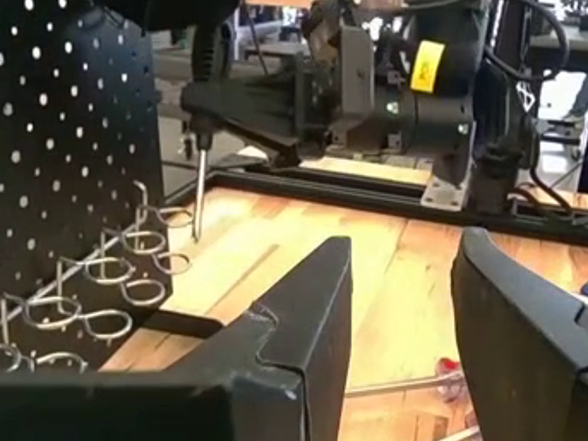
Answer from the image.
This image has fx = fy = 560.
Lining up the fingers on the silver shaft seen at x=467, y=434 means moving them 6.3 cm right and 23.5 cm down.
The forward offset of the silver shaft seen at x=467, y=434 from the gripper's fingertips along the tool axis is 18.7 cm.
